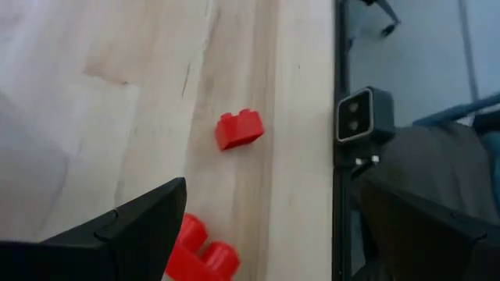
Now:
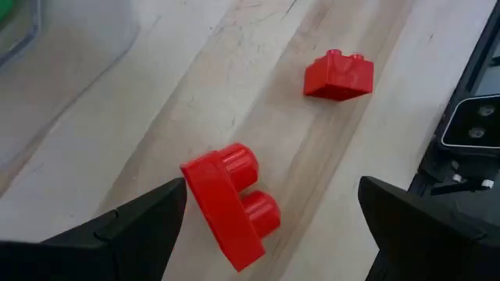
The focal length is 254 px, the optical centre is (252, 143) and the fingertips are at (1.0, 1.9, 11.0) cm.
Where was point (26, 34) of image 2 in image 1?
out of view
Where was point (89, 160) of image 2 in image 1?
out of view
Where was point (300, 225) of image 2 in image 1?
[261, 252]
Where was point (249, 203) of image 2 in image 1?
[208, 256]
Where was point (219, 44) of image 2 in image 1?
[138, 139]
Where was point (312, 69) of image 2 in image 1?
[218, 130]
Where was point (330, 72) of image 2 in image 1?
[228, 131]
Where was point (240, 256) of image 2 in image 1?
out of view
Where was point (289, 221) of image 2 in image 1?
[251, 252]
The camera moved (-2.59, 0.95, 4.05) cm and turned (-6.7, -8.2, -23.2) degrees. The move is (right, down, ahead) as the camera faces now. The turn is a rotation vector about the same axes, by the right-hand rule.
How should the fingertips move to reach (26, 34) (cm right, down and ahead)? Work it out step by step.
Match in image 1: out of view, so can't triangulate
Depth by eye ≈ 12.8 cm
Right of the camera = (x - centre x) · depth / focal length = (26 - 252) · 12.8 / 254 = -11.4 cm
Down from the camera = (y - centre y) · depth / focal length = (34 - 143) · 12.8 / 254 = -5.5 cm
Offset = (right, down, depth) - fingertips = (-11.4, -5.5, 12.8) - (1.0, 1.9, 11.0) = (-12.4, -7.4, 1.8) cm
Would closing now pinch that exact spot? no
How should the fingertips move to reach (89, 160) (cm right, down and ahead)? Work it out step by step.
Match in image 1: out of view, so can't triangulate
Depth by eye ≈ 13.2 cm
Right of the camera = (x - centre x) · depth / focal length = (89 - 252) · 13.2 / 254 = -8.5 cm
Down from the camera = (y - centre y) · depth / focal length = (160 - 143) · 13.2 / 254 = 0.9 cm
Offset = (right, down, depth) - fingertips = (-8.5, 0.9, 13.2) - (1.0, 1.9, 11.0) = (-9.5, -1.0, 2.2) cm
Would closing now pinch that exact spot? no
